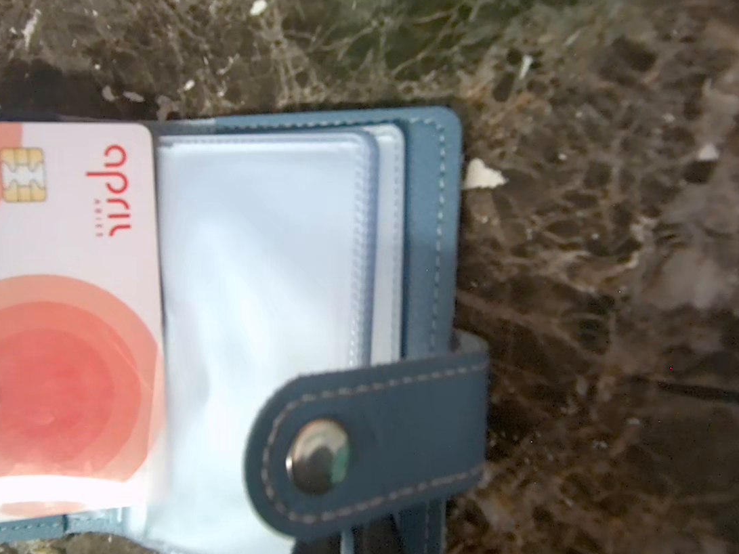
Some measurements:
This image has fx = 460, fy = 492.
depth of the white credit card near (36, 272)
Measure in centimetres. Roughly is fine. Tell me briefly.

Approximately 10 centimetres.

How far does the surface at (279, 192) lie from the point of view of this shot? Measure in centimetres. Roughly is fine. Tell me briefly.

Approximately 10 centimetres.

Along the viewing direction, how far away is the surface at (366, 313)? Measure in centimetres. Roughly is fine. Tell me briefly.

Roughly 10 centimetres.

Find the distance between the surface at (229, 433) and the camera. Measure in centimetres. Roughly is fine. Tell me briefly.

Around 11 centimetres.

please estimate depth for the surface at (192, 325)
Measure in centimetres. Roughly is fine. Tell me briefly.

It's 10 centimetres away.

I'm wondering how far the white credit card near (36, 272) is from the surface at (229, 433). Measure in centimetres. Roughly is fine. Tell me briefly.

6 centimetres or so.

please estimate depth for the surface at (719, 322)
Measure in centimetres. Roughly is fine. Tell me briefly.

About 9 centimetres from the camera.

